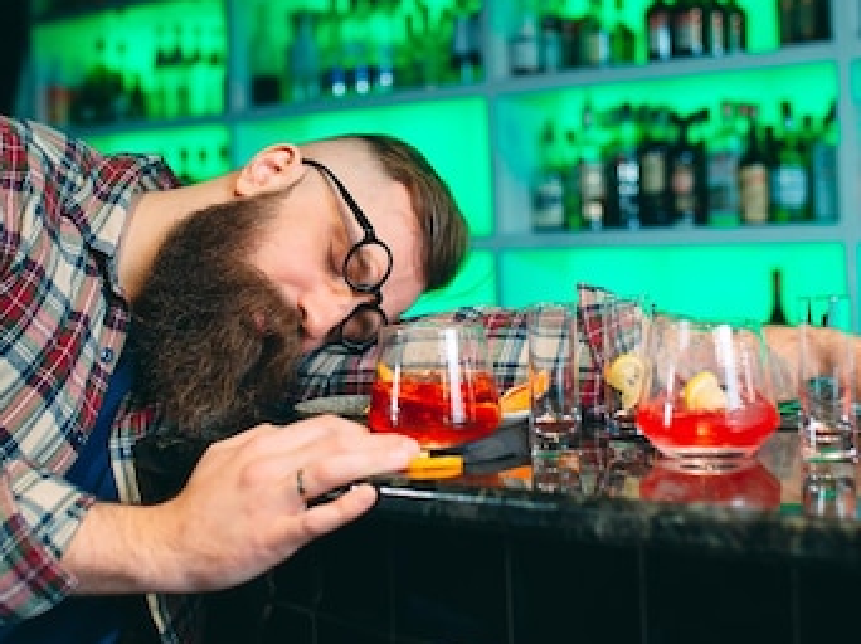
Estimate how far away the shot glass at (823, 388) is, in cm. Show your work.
Edge pixels: (821, 295), (831, 461)
True size ≈ 14.6 cm
Size in the image = sqrt((831 - 821)^2 + (461 - 295)^2) = 166 px
Focal length ≈ 1410 px
Depth = focal length * true size / size in the image = 1410 * 14.6 / 166 = 124.0 cm
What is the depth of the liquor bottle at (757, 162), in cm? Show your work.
Edge pixels: (751, 115), (757, 225)
True size ≈ 24.8 cm
Size in the image = sqrt((757 - 751)^2 + (225 - 115)^2) = 110 px
Depth = focal length * true size / size in the image = 1410 * 24.8 / 110 = 317.9 cm
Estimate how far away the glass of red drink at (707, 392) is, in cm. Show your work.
Edge pixels: (705, 321), (705, 471)
True size ≈ 12.5 cm
Size in the image = 471 - 321 = 150 px
Depth = focal length * true size / size in the image = 1410 * 12.5 / 150 = 117.5 cm
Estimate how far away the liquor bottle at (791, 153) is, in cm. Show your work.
Edge pixels: (789, 102), (788, 222)
True size ≈ 26.6 cm
Size in the image = sqrt((789 - 788)^2 + (222 - 102)^2) = 120 px
Depth = focal length * true size / size in the image = 1410 * 26.6 / 120 = 312.6 cm
